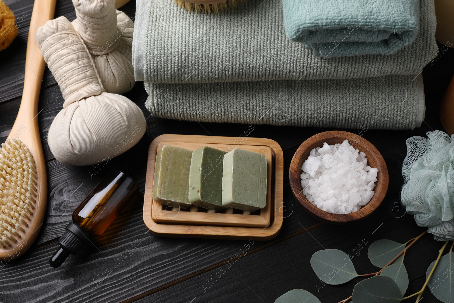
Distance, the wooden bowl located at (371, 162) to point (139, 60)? That's roughly 232 mm.
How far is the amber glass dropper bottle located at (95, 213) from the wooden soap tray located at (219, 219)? The distance is about 119 mm.
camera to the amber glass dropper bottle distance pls Depth: 454 mm.
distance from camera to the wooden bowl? Depth: 443 mm.
